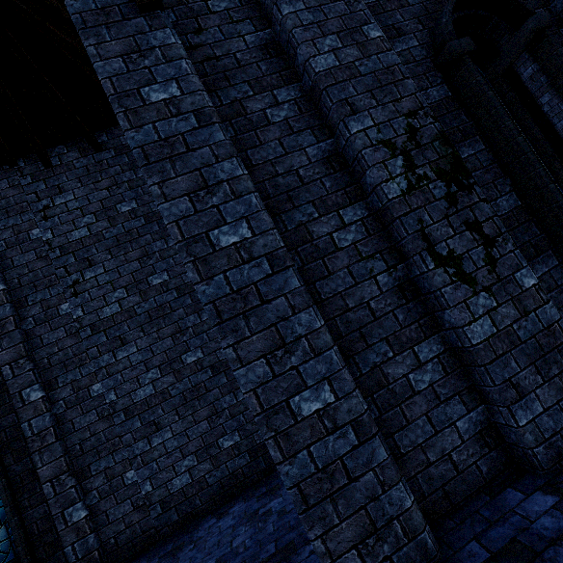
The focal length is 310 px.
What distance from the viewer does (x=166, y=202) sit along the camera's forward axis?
2.60 metres

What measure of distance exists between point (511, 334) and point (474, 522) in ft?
5.12

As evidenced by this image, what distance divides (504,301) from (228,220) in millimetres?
2568

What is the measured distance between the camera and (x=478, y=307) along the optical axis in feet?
8.89

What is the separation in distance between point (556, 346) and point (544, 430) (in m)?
0.74

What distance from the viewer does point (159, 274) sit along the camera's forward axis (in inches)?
226

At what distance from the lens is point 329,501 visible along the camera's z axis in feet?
7.27

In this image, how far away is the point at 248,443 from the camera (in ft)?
17.2

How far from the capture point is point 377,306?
9.54 feet

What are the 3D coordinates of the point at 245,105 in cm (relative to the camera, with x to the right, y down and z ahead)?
(-37, -183, 325)

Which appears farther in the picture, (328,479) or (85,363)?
(85,363)

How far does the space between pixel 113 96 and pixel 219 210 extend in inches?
55.0

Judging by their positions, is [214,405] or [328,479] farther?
[214,405]

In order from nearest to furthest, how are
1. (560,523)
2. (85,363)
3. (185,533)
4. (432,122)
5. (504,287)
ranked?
(560,523), (504,287), (432,122), (185,533), (85,363)

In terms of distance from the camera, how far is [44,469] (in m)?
4.78

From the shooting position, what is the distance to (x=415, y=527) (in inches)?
88.1

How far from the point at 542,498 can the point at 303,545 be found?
86.6 inches

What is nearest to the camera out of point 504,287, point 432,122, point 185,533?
point 504,287

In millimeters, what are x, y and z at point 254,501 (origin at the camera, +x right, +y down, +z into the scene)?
(-399, 3251, 4510)

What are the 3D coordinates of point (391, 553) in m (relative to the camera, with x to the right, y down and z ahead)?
(0.80, 1.97, 2.18)

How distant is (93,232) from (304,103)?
4.53 metres

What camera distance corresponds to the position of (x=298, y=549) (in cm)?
306

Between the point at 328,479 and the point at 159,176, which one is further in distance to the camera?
the point at 159,176
